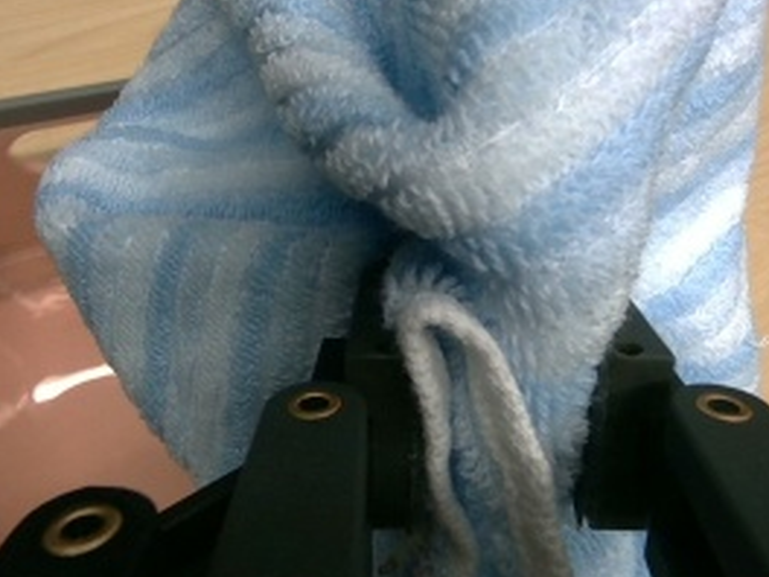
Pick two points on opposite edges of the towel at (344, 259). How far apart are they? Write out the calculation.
Real span ~ 12.0 cm
Edge pixels: (52, 254), (743, 266)
Span in pixels = sqrt((743 - 52)**2 + (266 - 254)**2) = 691 px
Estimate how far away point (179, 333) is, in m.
0.098
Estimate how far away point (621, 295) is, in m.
0.078
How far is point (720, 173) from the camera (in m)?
0.108
